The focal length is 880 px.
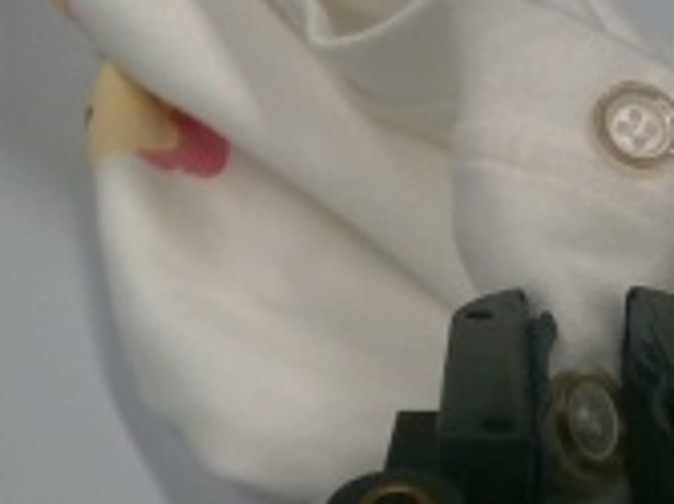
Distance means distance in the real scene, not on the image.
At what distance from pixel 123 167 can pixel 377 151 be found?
5.6 cm

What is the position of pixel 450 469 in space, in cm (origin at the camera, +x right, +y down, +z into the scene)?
(1.0, 1.9, 7.6)

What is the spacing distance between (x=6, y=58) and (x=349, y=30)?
105 mm

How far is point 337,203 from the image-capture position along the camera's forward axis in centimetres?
16.5

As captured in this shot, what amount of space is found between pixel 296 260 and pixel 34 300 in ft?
0.178

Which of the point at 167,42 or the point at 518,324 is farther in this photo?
the point at 167,42

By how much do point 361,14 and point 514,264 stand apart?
0.257 feet

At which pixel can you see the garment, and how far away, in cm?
(316,82), 17.3 cm

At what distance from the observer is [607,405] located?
9.4cm

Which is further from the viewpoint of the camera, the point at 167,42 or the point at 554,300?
the point at 167,42

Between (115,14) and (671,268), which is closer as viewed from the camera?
(671,268)

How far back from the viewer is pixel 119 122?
0.633ft

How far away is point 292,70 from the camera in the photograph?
175mm

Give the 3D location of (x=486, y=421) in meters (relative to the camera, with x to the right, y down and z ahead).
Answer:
(0.014, 0.015, 0.078)

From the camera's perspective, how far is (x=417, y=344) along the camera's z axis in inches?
6.42

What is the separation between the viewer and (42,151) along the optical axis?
214mm

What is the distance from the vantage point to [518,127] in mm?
118

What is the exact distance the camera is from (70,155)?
0.697 ft
